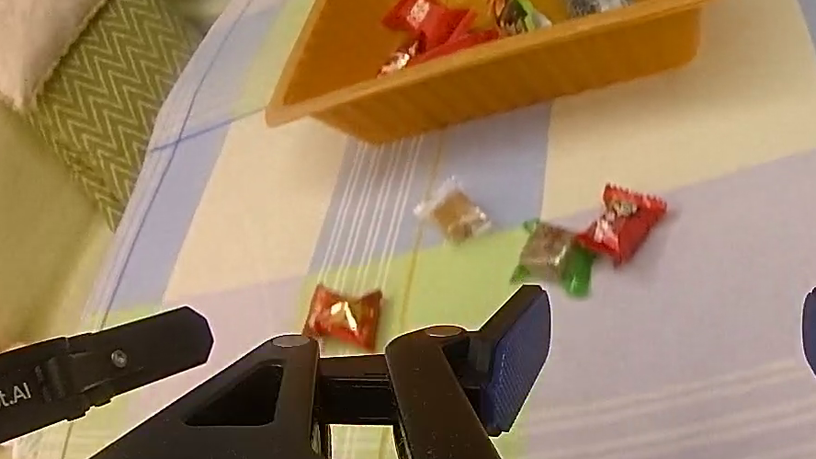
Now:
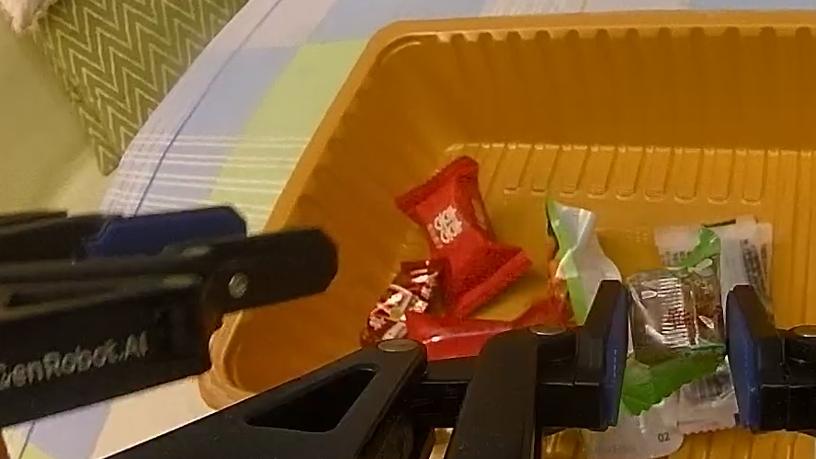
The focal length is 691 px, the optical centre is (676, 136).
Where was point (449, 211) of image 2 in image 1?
[419, 1]
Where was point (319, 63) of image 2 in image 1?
[306, 0]
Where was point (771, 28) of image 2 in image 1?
out of view
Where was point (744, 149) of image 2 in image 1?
out of view
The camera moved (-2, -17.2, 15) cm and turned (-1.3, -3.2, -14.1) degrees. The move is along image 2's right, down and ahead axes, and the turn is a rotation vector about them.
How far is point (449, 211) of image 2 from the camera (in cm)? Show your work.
Same point in image 1: (419, 1)
Lens distortion: too large to triangulate
Estimated depth ≈ 29.6 cm
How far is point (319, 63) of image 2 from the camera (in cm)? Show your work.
Same point in image 1: (306, 0)
Lens distortion: too large to triangulate
Estimated depth ≈ 45.6 cm
